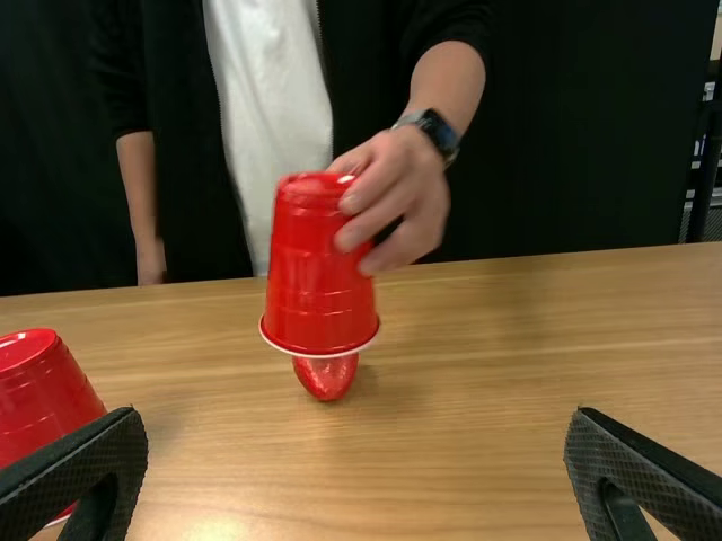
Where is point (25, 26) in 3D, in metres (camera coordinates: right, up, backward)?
(-0.547, 0.411, -0.723)

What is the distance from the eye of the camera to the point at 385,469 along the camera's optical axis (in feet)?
1.013

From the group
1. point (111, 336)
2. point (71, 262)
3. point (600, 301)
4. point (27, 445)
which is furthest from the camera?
point (71, 262)

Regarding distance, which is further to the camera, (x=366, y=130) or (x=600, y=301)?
(x=366, y=130)

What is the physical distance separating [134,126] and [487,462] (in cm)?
68.5

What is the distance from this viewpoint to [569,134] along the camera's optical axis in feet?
2.282

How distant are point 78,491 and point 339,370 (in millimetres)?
294

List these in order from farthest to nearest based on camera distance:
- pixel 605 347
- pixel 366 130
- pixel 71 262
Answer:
pixel 71 262, pixel 366 130, pixel 605 347

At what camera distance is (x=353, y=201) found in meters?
0.264

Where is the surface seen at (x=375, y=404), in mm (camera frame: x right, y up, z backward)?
(18, -112, -373)

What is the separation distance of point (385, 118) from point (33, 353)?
0.492 metres

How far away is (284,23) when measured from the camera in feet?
1.829

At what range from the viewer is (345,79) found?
1.891ft

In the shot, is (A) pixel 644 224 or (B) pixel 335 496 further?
(A) pixel 644 224

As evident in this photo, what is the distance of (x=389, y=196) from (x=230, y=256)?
1.549 feet

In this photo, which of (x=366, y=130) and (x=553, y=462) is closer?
(x=553, y=462)

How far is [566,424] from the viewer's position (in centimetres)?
32.8

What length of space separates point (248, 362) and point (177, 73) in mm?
407

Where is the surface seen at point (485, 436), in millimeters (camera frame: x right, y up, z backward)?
(99, -123, -326)

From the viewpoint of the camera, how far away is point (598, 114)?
68.0 cm

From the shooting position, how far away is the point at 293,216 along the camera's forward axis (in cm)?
27.8

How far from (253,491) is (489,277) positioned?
388mm

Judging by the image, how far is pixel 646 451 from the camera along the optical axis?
70 mm
